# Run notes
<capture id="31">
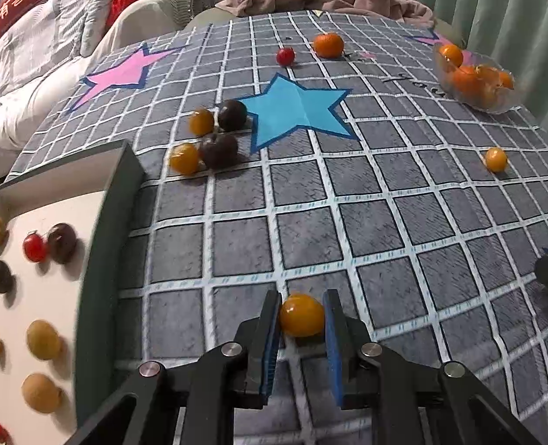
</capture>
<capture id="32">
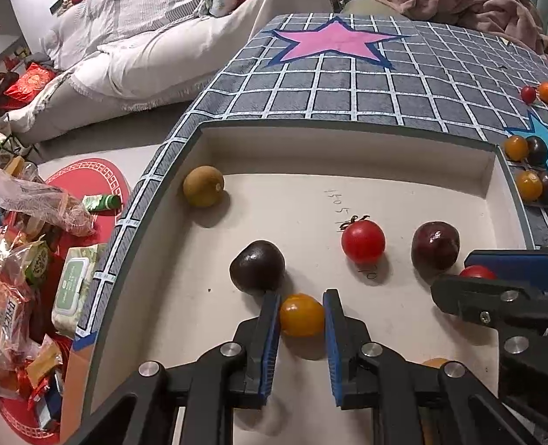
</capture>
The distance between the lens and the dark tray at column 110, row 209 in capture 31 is 15.2 cm.
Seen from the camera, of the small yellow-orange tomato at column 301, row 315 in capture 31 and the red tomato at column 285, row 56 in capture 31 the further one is the red tomato.
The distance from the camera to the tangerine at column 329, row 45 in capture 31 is 28.0 cm.
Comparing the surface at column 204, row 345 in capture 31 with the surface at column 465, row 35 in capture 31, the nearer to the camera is the surface at column 204, row 345 in capture 31.
